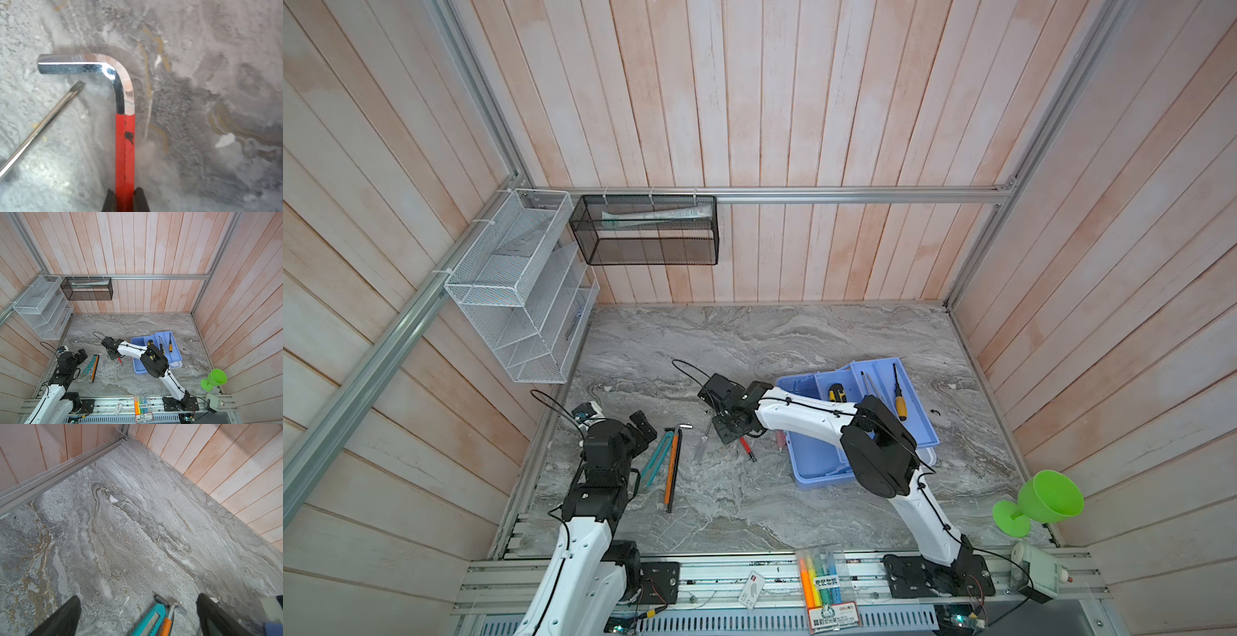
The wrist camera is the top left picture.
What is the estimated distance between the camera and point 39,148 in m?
0.096

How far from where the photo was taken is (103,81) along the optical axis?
9.9 cm

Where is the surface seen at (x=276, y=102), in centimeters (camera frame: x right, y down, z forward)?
(8.2, -0.3, 11.6)

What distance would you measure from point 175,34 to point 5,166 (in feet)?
0.415

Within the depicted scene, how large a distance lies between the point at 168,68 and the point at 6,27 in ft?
0.319

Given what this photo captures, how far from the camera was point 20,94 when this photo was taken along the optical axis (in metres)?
0.092

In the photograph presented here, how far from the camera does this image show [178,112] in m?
0.107

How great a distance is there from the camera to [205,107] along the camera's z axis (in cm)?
11.0

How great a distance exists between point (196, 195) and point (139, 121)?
5.7 centimetres

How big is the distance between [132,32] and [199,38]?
0.040m

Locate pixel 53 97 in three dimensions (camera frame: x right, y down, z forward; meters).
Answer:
(-0.053, -0.005, 0.095)

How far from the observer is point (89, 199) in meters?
0.103

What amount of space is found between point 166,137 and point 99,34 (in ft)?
0.231

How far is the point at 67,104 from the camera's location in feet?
0.317

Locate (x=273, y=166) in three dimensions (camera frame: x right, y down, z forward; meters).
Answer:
(0.082, 0.035, 0.119)

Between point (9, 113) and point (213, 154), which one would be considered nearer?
point (9, 113)

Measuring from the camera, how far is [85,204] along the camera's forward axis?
0.337 feet

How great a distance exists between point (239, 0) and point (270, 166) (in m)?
0.097

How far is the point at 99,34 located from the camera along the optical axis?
0.097 meters

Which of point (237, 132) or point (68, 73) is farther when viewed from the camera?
point (237, 132)
